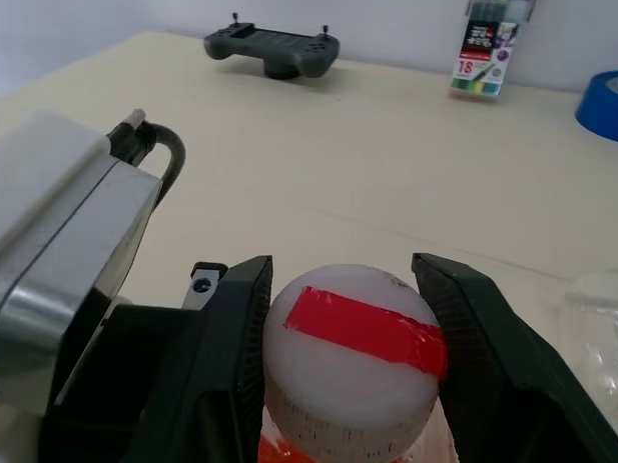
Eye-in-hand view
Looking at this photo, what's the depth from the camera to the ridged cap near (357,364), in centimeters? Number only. 7.0
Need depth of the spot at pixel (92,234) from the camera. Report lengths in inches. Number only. 3.0
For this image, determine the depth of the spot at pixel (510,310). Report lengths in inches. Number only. 2.8
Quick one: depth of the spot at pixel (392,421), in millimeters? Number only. 67
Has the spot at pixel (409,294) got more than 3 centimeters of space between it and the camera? Yes
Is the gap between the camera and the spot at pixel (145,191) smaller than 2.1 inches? No
